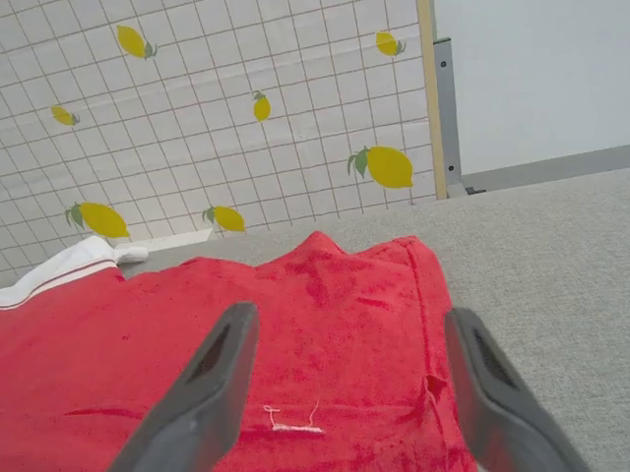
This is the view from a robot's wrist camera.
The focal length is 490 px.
Prompt: Work out how far point (170,29) is from the camera's viewpoint.
[A] 1772 millimetres [B] 831 millimetres
Response: B

Prompt: How far does the lemon-print wall @ (146,118) lie from the point of view of this shot?
[A] 1791 millimetres [B] 909 millimetres
Response: B

Prompt: Looking at this photo, is point (384,18) or point (74,130) farther from where the picture was taken?
[A] point (74,130) [B] point (384,18)
Response: A

Prompt: what is distance of point (388,168) to the camera
[A] 1980 millimetres [B] 9137 millimetres [C] 4253 millimetres [D] 922 millimetres
Response: D

Prompt: Is point (270,280) farther from the camera than point (247,166), or is it the other way around?
[A] point (247,166) [B] point (270,280)
Response: A

Prompt: Guess how far point (156,227) is from the lens.
[A] 1026 millimetres [B] 3633 millimetres [C] 545 millimetres [D] 1931 millimetres
Response: A

Prompt: need distance the lemon-print wall @ (146,118) to point (384,18)
[A] 739 millimetres [B] 450 millimetres
Response: B

